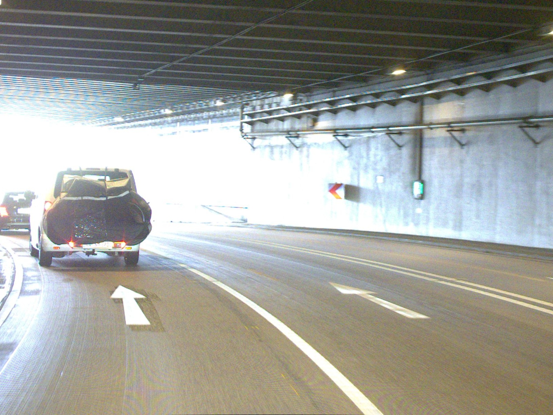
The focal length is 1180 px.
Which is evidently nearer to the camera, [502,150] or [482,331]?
[482,331]

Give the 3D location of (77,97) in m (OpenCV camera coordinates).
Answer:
(-8.52, -4.66, 50.50)

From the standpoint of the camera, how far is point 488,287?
17542 millimetres

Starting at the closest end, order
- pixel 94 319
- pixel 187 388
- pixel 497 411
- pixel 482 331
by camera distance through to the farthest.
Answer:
pixel 497 411 < pixel 187 388 < pixel 482 331 < pixel 94 319

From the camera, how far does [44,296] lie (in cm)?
1622

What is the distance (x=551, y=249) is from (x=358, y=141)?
12929 millimetres

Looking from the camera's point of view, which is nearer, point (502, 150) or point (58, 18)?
point (58, 18)

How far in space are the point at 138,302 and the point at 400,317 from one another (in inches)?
144

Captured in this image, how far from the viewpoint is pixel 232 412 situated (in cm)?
811

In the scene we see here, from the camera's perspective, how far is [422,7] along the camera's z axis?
2350 cm

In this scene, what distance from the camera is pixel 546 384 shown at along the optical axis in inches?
361

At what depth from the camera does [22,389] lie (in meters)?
8.93

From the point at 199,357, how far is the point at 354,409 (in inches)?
107

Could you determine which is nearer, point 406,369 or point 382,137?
point 406,369

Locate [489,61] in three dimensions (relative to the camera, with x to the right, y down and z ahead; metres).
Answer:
(5.42, -3.70, 30.26)

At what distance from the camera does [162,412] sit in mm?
8106

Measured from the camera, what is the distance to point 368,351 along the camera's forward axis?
11085 millimetres

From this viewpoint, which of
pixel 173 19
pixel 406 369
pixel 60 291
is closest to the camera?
pixel 406 369

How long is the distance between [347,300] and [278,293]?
124cm

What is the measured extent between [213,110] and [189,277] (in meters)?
36.2

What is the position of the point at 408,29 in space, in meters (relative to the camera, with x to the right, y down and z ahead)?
(2.86, -3.83, 25.67)

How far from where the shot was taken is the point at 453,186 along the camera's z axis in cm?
3229

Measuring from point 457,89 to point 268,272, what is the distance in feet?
41.3
